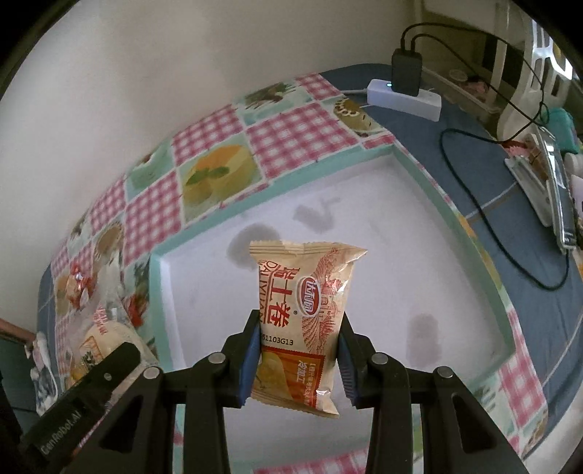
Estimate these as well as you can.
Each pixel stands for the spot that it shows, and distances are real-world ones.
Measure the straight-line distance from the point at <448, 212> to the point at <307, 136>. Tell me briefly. It comes to 7.8in.
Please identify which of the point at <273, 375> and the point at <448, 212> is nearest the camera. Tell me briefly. The point at <273, 375> is closer.
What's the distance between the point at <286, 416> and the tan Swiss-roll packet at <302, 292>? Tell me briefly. I get 5.2in.
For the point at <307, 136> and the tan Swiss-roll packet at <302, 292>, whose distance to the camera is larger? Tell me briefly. It would be the point at <307, 136>.
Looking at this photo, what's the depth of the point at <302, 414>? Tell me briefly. About 6.0in.
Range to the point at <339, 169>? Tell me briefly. Close to 8.3in.
